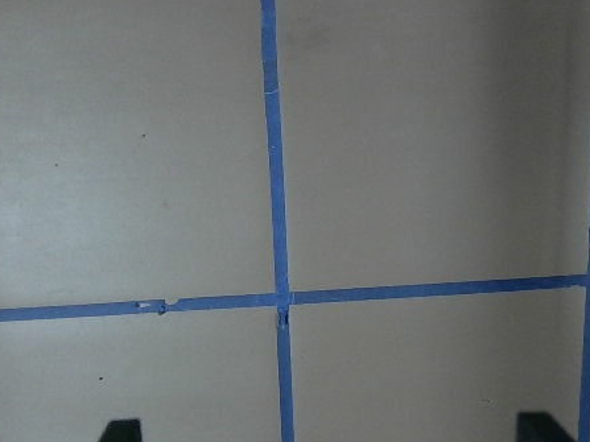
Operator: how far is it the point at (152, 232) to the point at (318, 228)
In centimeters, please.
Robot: ~12.4 cm
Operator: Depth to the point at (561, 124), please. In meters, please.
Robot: It's about 0.447 m away.
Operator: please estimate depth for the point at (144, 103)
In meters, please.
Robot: It's about 0.431 m away.
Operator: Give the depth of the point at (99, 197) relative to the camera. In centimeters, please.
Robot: That's 44.5 cm.
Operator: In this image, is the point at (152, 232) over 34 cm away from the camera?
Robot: yes
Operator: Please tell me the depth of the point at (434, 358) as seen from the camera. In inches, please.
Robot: 19.1 in, roughly.
